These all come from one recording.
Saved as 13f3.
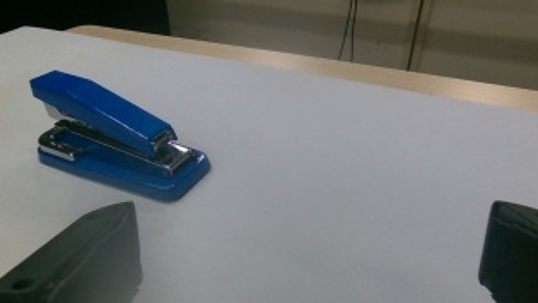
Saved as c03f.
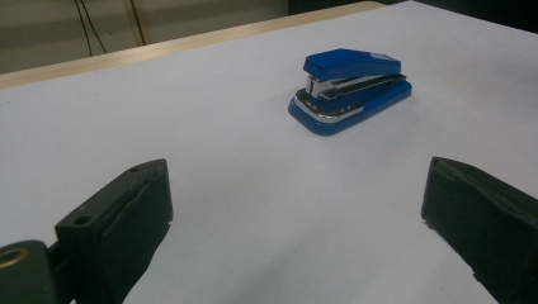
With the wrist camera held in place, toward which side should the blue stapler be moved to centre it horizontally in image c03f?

Left

